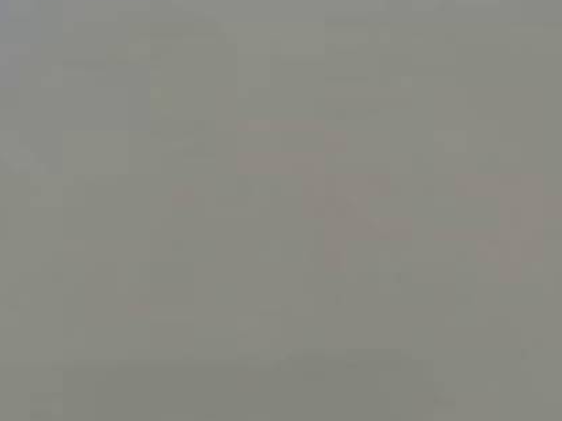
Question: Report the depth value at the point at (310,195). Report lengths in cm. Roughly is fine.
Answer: The point at (310,195) sits 31 centimetres from the camera.

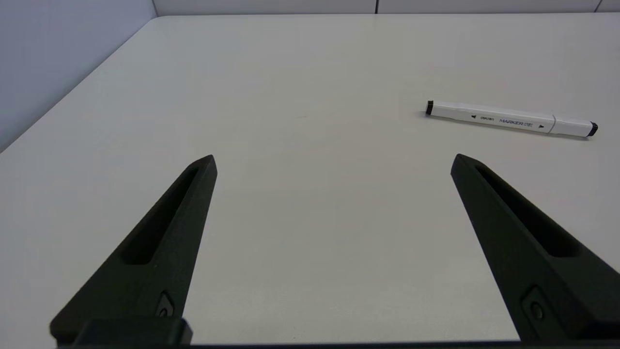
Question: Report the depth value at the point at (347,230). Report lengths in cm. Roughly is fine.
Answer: The point at (347,230) sits 22 centimetres from the camera.

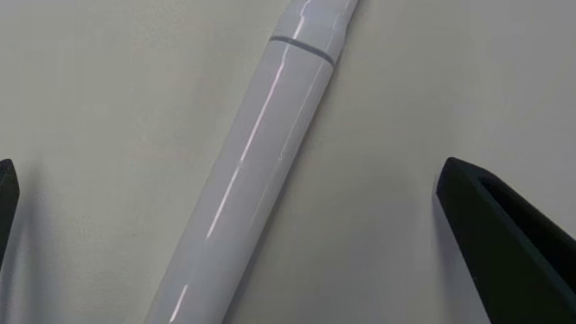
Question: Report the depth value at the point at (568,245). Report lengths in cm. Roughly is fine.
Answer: The point at (568,245) sits 10 centimetres from the camera.

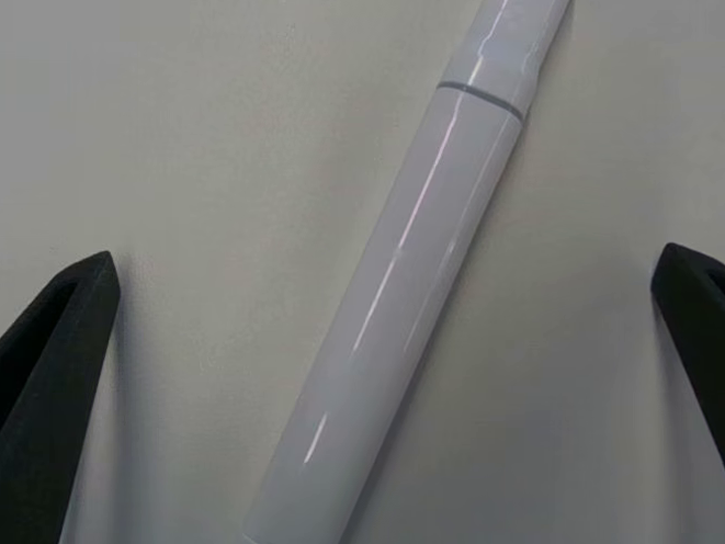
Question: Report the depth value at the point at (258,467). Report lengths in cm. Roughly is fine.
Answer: The point at (258,467) sits 13 centimetres from the camera.

